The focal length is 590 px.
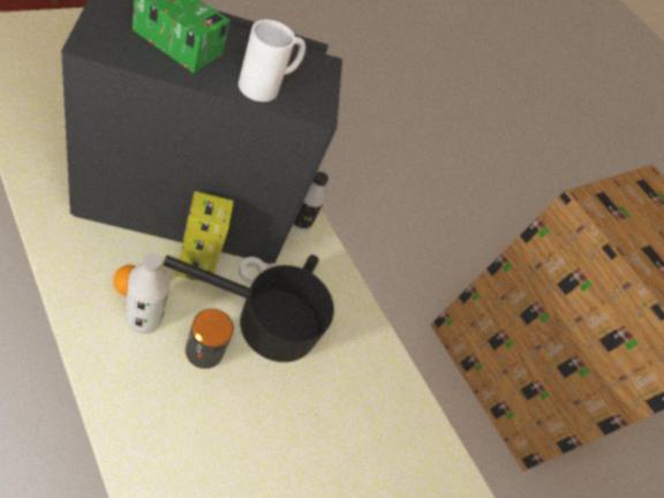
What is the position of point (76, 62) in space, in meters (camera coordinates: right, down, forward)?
(-0.387, -0.283, 0.881)

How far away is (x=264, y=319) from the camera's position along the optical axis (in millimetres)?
1187

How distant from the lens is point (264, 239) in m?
1.204

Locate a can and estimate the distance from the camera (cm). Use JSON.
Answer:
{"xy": [209, 338], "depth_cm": 100.9}

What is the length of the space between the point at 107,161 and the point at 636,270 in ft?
4.741

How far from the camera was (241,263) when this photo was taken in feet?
4.029

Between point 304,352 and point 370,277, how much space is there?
143.8cm

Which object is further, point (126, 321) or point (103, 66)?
point (126, 321)

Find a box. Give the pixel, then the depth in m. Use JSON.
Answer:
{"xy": [205, 232], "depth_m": 1.060}

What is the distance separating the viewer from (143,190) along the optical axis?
110.5 centimetres

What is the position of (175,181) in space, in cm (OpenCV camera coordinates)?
(-28.8, -12.5, 108.0)

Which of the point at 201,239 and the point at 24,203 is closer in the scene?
the point at 201,239

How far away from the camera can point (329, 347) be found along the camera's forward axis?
3.955 ft

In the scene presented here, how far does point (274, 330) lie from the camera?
3.878 feet

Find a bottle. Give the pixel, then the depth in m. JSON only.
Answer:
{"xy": [146, 295], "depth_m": 0.977}

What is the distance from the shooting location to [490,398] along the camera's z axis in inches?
91.17

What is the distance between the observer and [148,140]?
100.1 cm

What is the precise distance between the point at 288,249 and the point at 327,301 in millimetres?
195

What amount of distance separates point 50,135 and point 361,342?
2.683 ft

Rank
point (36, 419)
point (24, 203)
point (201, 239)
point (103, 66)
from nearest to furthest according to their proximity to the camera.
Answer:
point (103, 66)
point (201, 239)
point (24, 203)
point (36, 419)
